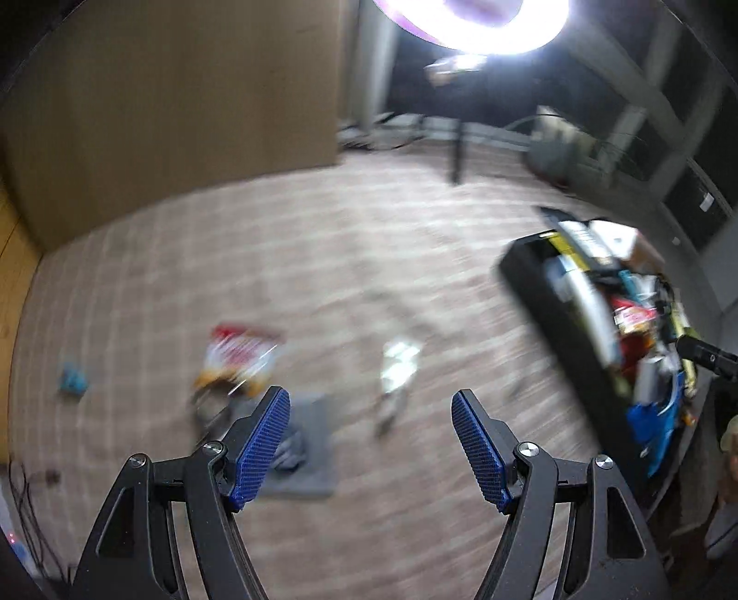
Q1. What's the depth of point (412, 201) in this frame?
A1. 33.8cm

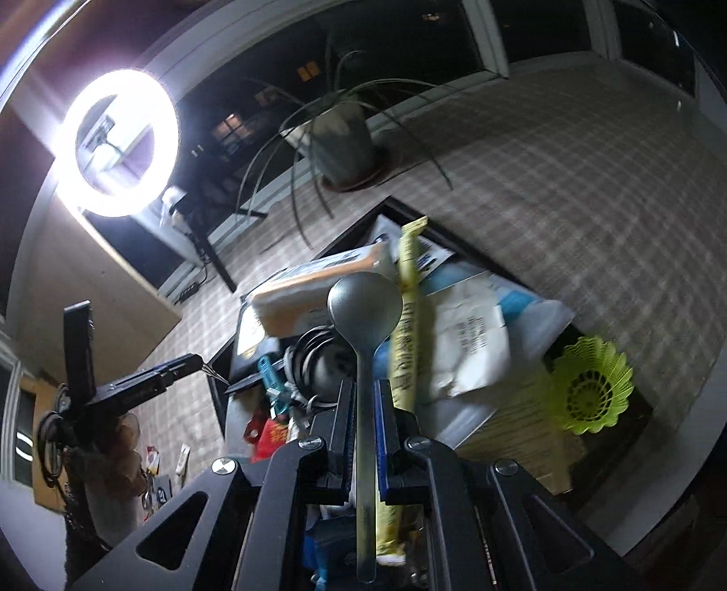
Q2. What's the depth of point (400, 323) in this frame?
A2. 18.6cm

